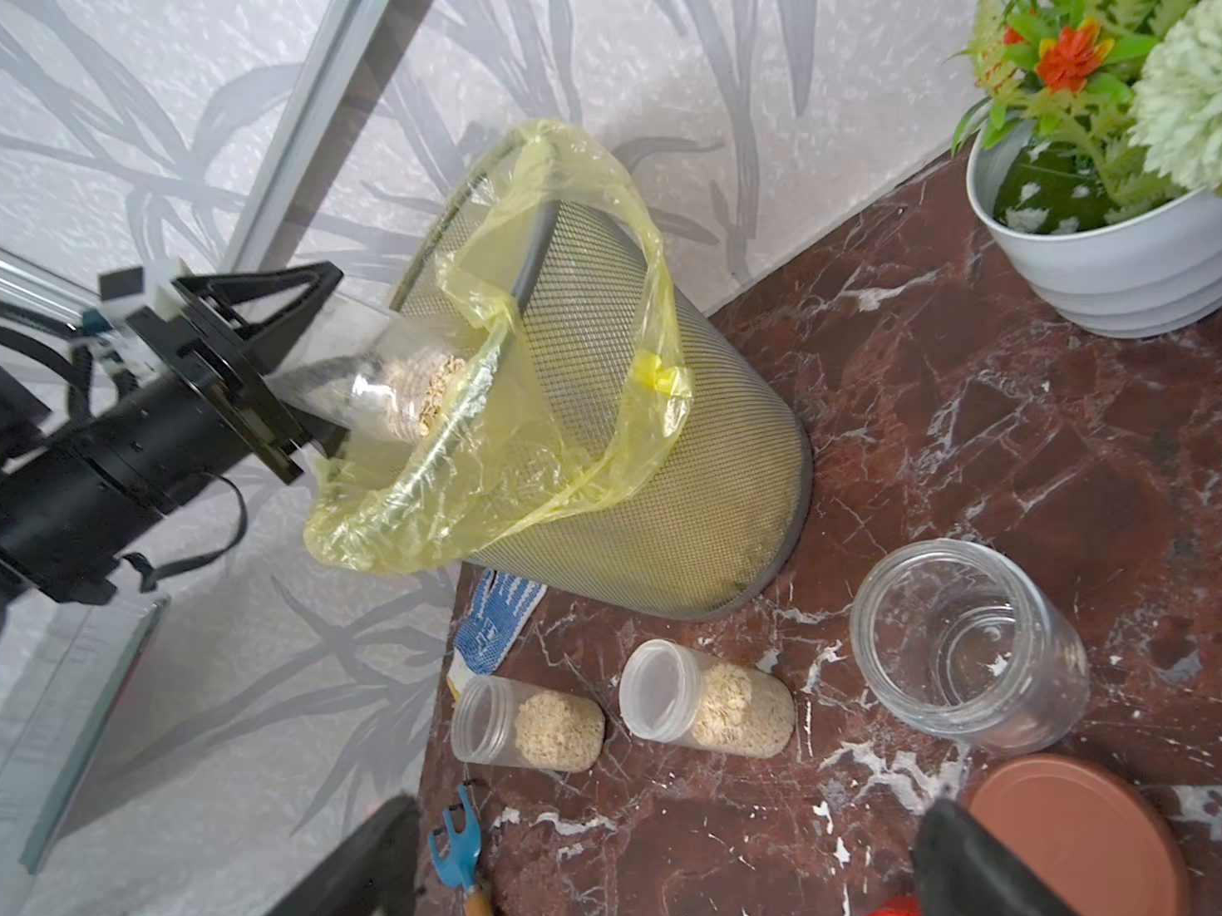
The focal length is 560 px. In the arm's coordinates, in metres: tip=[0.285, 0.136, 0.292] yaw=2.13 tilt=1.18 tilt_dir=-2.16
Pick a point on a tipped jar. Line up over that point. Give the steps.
Tipped jar: at (401, 379)
Where the gripper would land: (1074, 855)
Offset right in the picture ~ -0.199 m
Offset up in the picture ~ 0.212 m
Picture right, in the arm's axes = (cos(yaw), sin(yaw)) = (cos(2.13), sin(2.13)) = (-0.531, 0.848)
Picture up, in the arm's axes = (-sin(yaw), cos(yaw)) = (-0.848, -0.531)
Move = offset right * picture right + offset up * picture up = -0.199 * (-0.531, 0.848) + 0.212 * (-0.848, -0.531) = (-0.074, -0.281) m
Goal = tip + move = (0.285, 0.136) + (-0.074, -0.281) = (0.211, -0.145) m
Length of the move = sqrt((-0.074)**2 + (-0.281)**2) = 0.291 m
Lined up already (within 0.02 m)? 0.291 >= 0.02, so no
